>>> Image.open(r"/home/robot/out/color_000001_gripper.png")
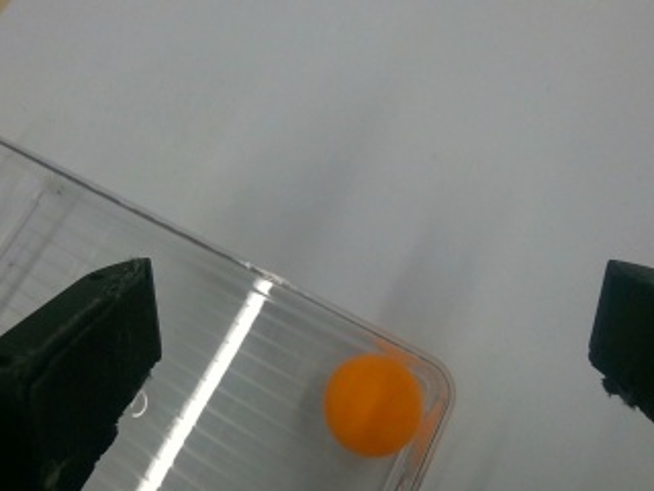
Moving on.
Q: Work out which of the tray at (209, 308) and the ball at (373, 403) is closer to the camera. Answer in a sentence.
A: Comparing the tray at (209, 308) with the ball at (373, 403), the nearer to the camera is the ball.
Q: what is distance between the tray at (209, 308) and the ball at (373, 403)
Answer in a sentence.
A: Taking depth into account, the tray at (209, 308) and the ball at (373, 403) are 4.2 in apart.
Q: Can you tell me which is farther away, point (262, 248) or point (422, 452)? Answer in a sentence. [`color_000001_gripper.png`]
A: Given point (262, 248) and point (422, 452), the farther one from the lens is point (262, 248).
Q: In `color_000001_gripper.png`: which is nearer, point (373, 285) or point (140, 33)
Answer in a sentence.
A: Of point (140, 33) and point (373, 285), the one nearer the lens is point (373, 285).
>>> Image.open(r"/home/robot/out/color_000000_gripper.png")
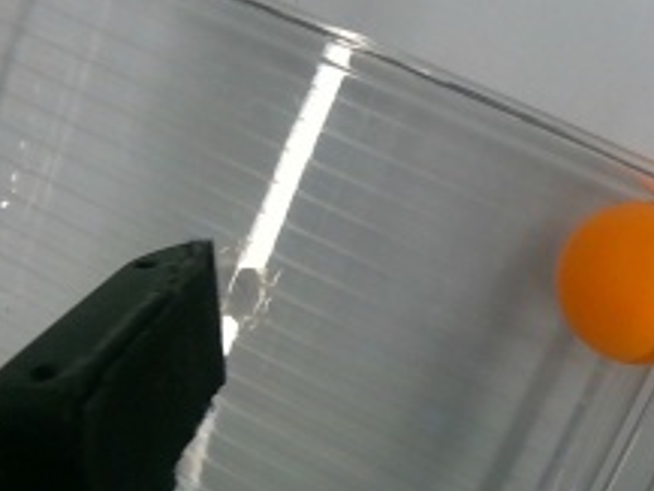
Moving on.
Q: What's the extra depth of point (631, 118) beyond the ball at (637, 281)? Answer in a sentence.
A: The range offset of point (631, 118) beyond the ball at (637, 281) is 1.4 in.
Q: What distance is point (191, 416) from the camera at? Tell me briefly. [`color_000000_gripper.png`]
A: Along the camera's viewing axis, point (191, 416) is 3.5 in out.
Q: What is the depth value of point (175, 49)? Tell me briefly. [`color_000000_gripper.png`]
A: Looking through the camera, point (175, 49) is about 8.6 in away.
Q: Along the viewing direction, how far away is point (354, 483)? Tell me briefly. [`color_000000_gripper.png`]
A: Along the camera's viewing axis, point (354, 483) is 8.6 in out.
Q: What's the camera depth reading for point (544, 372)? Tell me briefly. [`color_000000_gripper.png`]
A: The camera's distance to point (544, 372) comes out to 7.6 in.
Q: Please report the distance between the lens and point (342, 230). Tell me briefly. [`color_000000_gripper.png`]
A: The depth of point (342, 230) is 8.2 in.
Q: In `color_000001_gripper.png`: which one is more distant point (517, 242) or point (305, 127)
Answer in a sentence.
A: When point (517, 242) and point (305, 127) are compared by camera distance, the farther is point (305, 127).
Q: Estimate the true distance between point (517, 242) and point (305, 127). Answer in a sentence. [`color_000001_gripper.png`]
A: In the real scene, point (517, 242) and point (305, 127) are separated by 5.3 in, point to point.
